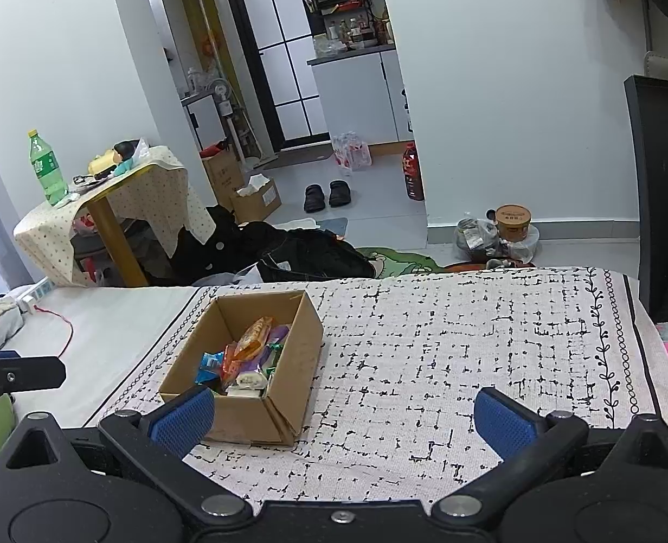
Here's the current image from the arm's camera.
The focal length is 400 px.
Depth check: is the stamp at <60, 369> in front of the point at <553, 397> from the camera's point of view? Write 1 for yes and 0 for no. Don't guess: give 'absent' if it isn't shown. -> absent
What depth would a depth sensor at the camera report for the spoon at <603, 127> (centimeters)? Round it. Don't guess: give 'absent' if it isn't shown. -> absent
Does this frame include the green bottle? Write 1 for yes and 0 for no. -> 1
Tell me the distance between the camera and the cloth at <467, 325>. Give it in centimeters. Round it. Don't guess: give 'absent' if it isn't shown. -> 54 centimetres
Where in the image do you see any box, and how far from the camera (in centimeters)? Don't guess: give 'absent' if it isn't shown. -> <288, 368>, 47 centimetres
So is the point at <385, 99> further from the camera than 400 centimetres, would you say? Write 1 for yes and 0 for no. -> 0
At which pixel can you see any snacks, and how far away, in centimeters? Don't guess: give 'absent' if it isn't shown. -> <244, 357>, 52 centimetres
